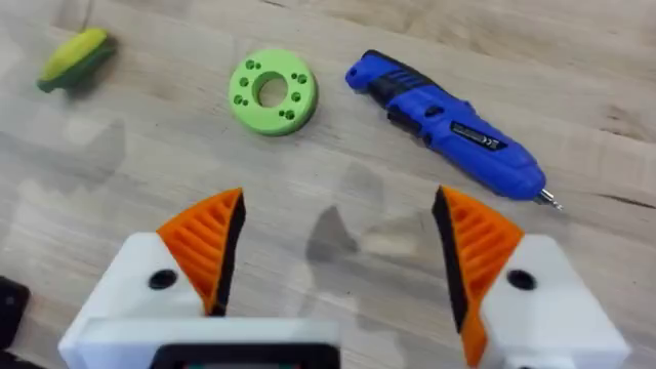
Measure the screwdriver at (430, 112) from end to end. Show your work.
Real span: about 22.8 cm
Edge pixels: (357, 61), (556, 200)
Span in the image = sqrt((556 - 357)^2 + (200 - 61)^2) = 243 px
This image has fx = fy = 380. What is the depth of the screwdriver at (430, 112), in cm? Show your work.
Depth = focal length * real span / span in the image = 380 * 22.8 / 243 = 35.7 cm
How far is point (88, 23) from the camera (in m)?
0.440
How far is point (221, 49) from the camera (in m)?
0.414
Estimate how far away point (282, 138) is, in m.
0.394
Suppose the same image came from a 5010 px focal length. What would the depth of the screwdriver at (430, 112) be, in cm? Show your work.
Depth = focal length * real span / span in the image = 5010 * 22.8 / 243 = 470.1 cm
